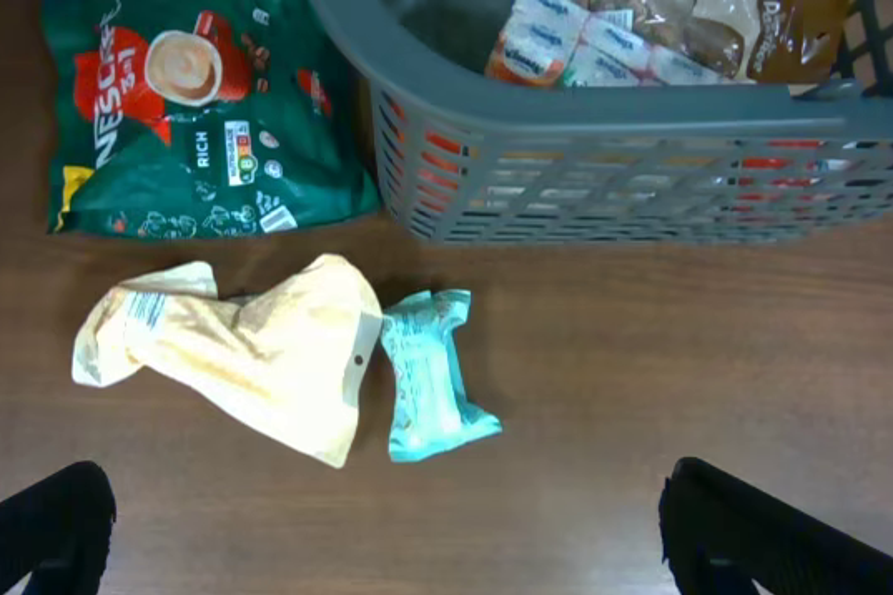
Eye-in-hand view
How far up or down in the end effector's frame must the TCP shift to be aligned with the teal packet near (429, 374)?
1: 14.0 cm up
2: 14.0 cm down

2

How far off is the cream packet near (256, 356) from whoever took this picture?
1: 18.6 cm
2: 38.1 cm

2

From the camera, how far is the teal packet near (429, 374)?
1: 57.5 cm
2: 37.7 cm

2

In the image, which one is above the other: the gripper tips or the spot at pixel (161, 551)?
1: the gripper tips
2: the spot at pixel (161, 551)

1

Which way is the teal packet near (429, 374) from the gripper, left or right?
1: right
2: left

1

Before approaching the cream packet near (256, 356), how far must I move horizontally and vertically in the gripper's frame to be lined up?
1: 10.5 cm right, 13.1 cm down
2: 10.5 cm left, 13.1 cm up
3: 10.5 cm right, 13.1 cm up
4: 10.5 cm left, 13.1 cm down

4

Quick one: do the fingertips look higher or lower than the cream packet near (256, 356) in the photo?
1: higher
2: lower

2

